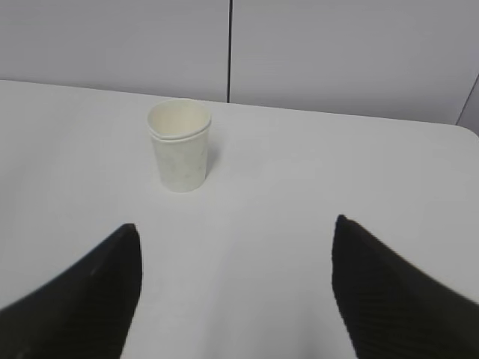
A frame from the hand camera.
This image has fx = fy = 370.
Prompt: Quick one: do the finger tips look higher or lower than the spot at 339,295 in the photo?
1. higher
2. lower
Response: 1

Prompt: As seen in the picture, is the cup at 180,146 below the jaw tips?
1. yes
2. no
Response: 2

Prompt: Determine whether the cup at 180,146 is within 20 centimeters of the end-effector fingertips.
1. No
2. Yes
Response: 1

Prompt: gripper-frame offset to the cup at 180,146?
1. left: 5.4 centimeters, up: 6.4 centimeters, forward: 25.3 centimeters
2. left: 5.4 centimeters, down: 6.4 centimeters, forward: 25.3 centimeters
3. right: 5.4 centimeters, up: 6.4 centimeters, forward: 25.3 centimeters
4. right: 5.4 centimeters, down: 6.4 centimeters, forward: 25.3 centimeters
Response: 2

